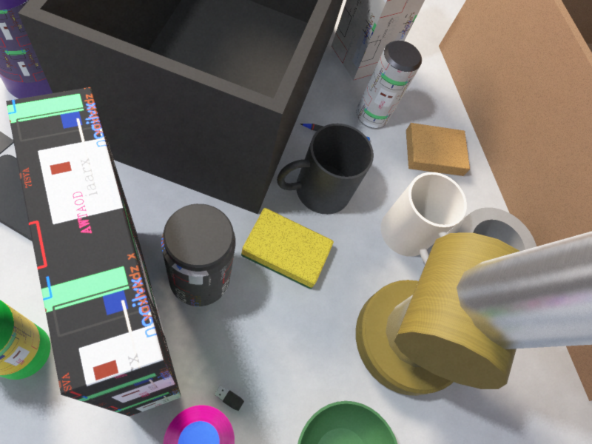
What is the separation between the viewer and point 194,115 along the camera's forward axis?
48.8 centimetres

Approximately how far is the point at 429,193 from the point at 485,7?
1.016 feet

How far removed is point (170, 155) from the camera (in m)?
0.576

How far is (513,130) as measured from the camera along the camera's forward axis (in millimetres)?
683

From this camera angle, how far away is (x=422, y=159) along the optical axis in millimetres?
699

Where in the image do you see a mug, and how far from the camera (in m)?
[432, 205], 0.648 m

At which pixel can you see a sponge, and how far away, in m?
(287, 248), 0.598 m

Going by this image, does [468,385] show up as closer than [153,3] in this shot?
Yes

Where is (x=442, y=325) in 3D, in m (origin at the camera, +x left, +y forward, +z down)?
(-0.127, 0.413, 0.090)

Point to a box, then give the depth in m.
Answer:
[89,257], 0.298 m

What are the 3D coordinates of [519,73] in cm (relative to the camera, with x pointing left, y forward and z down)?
(-31.1, 65.8, -20.6)

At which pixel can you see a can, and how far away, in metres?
(388,83), 0.642 metres

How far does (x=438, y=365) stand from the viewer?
46.2cm

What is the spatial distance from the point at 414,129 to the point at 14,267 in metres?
0.569

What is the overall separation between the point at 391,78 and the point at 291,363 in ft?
1.282

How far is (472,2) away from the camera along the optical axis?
73.5 cm

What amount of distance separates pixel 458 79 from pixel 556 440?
55.1 centimetres

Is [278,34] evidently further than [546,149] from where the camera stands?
Yes

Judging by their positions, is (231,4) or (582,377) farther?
(231,4)

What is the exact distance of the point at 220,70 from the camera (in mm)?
725

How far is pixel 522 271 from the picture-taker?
36.5cm
